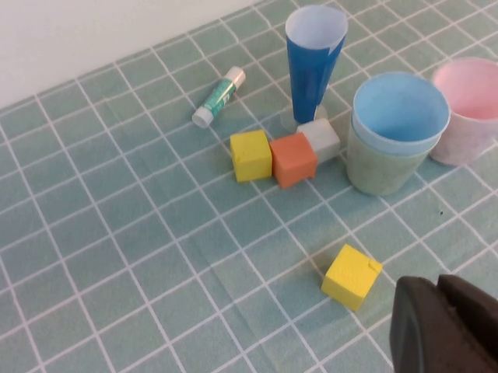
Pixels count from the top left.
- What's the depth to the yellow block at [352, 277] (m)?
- about 0.382 m
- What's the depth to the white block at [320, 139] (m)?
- about 0.463 m
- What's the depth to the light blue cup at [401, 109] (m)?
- about 0.429 m
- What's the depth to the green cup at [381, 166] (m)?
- about 0.406 m
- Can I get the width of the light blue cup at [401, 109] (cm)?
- about 7.5 cm
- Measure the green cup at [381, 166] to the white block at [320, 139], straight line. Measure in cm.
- about 7.8 cm
